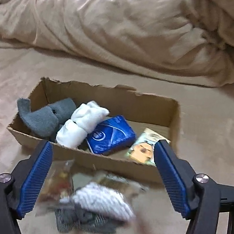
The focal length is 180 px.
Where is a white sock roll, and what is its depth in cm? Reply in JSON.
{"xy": [80, 131], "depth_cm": 26.5}
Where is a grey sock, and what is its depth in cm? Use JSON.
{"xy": [47, 119], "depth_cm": 27.9}
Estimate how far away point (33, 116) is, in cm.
27.8
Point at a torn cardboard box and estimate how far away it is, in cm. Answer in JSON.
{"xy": [106, 162], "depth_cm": 22.0}
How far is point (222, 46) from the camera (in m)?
0.39
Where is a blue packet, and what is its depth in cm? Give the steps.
Location: (112, 138)
Edge pixels: (87, 144), (131, 127)
Apparent size = sqrt((131 - 87)**2 + (144 - 127)**2) = 47 px
Actual size ~ 7.5 cm
Depth = focal length * actual size / apparent size = 180 * 7.5 / 47 = 28.7 cm
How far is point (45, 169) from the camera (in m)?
0.10
